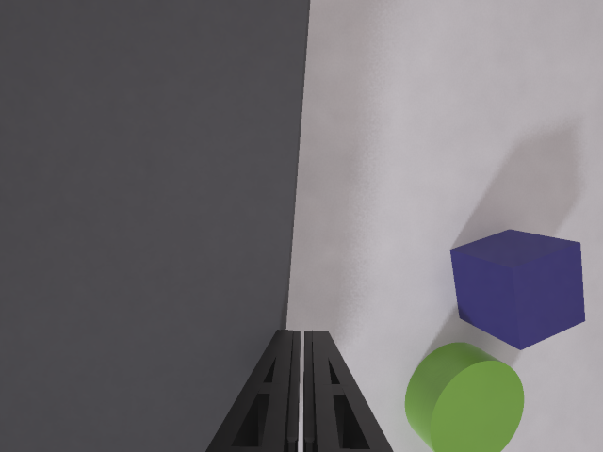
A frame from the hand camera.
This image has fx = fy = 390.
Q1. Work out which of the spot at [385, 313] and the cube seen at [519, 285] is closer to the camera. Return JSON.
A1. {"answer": "cube seen at [519, 285]"}

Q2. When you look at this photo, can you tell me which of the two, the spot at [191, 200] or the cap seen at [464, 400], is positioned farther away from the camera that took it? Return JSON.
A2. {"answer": "cap seen at [464, 400]"}

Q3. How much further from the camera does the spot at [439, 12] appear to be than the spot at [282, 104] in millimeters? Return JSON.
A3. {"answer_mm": 97}

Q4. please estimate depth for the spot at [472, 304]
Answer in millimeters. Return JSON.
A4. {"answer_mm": 196}

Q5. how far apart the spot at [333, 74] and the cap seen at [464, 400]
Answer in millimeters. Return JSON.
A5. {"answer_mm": 164}

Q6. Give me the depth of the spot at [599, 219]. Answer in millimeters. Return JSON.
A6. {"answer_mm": 232}

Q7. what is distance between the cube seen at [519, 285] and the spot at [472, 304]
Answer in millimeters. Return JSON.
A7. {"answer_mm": 33}

